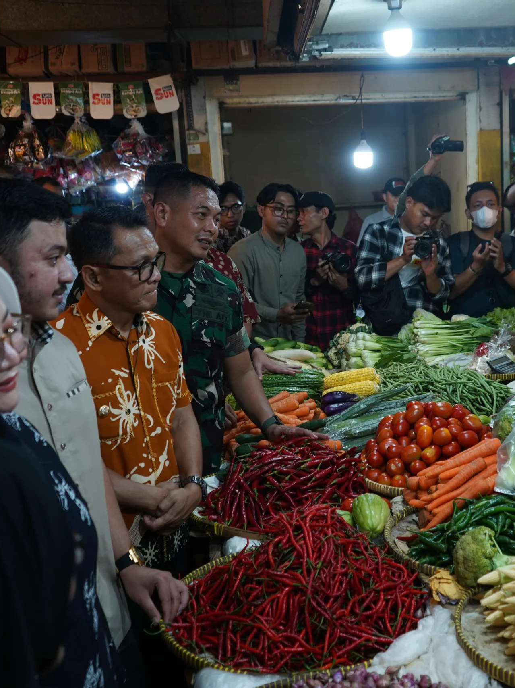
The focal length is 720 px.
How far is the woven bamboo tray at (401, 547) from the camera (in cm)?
277.1
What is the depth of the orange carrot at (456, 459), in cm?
331.4
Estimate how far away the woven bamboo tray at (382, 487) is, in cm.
329.7
